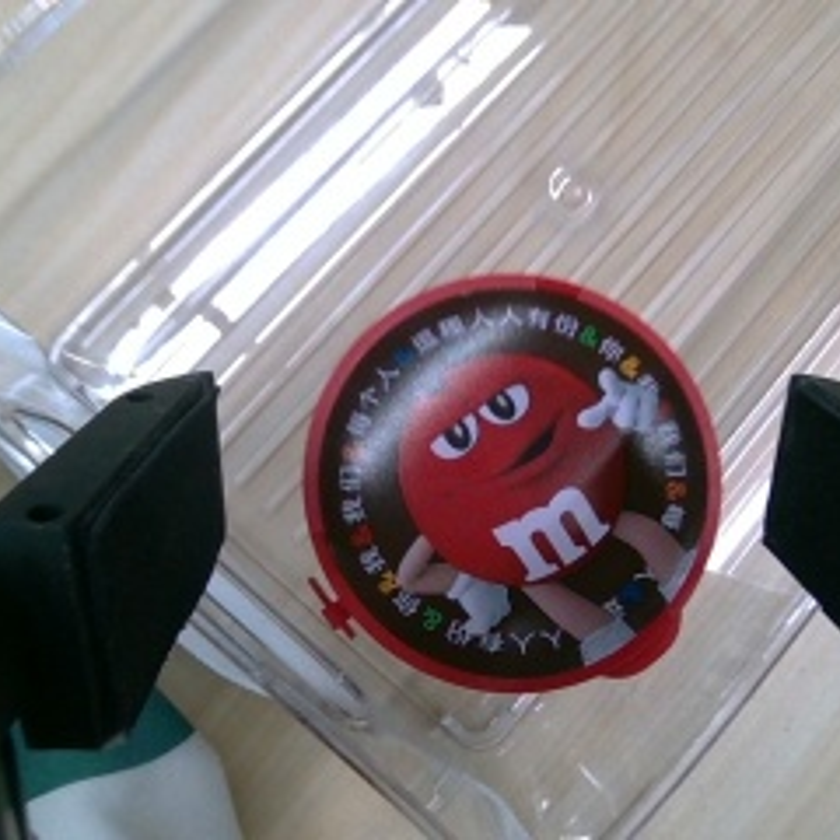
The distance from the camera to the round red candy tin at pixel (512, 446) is 12 centimeters.
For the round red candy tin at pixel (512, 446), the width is 6 centimeters.
